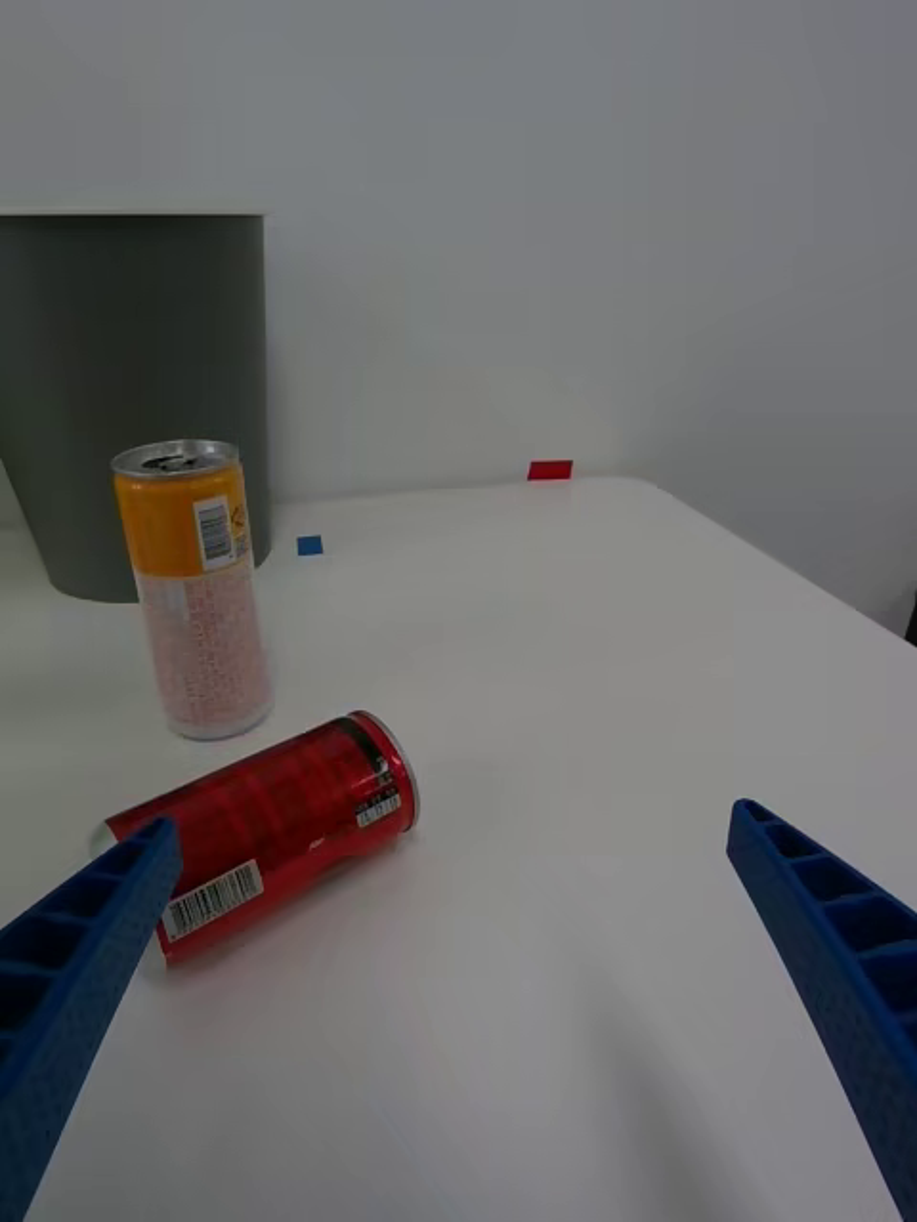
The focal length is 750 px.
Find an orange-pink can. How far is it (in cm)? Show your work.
Location: (191, 589)
Endpoints: (174, 442), (210, 740)
Apparent size = sqrt((210 - 174)^2 + (740 - 442)^2) = 300 px
Physical size ≈ 13.9 cm
Distance = focal length * physical size / apparent size = 750 * 13.9 / 300 = 34.8 cm
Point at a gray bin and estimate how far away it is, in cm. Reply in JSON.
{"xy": [134, 411], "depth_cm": 43.1}
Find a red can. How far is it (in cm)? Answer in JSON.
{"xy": [268, 839], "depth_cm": 24.6}
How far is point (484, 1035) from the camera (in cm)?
23.0
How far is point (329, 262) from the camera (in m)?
0.581
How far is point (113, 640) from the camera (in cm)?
44.6
